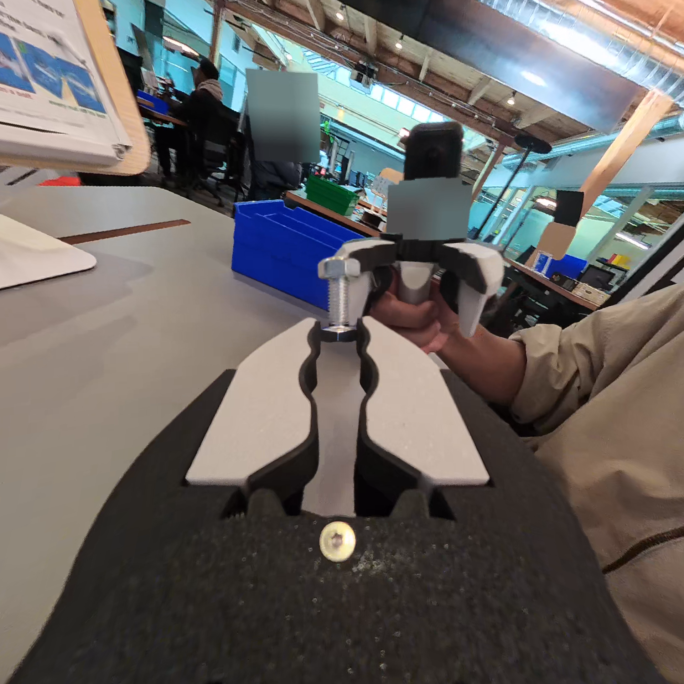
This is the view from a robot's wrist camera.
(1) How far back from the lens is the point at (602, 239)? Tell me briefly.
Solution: 4.25 m from the camera.
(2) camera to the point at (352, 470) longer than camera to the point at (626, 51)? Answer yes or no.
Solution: no
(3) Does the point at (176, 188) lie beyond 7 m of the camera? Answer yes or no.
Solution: no
